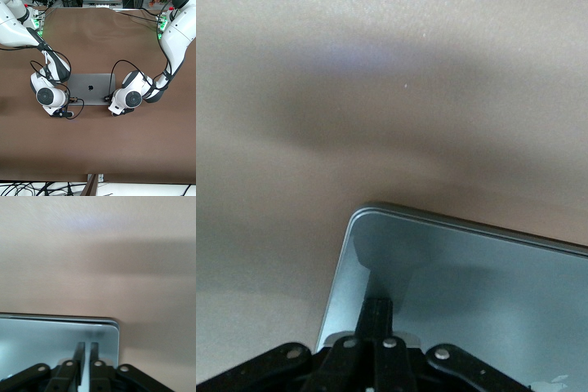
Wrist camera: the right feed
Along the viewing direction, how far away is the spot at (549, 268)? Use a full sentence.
The camera sees the spot at (549, 268) at a depth of 16.1 cm.
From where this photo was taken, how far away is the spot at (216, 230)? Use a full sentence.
The z-distance from the camera to the spot at (216, 230) is 14.0 cm.
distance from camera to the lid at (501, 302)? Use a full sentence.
The scene depth at the lid at (501, 302) is 17.0 cm.
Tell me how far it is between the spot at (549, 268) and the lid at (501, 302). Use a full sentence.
Measured point to point, the spot at (549, 268) and the lid at (501, 302) are 3.1 cm apart.
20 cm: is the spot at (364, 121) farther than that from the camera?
nope
